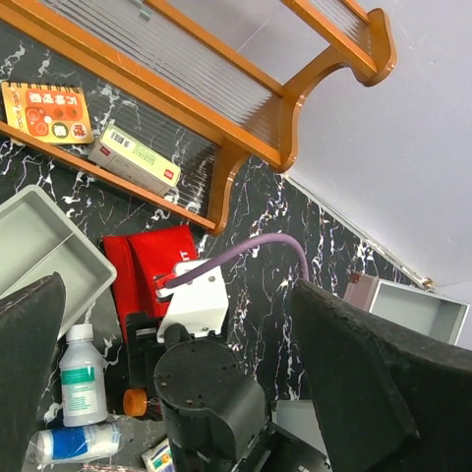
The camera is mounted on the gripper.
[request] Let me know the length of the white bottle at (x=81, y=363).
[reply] 100 mm.
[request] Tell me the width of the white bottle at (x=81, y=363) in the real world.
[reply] 41 mm.
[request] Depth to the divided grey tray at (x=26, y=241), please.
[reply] 438 mm.
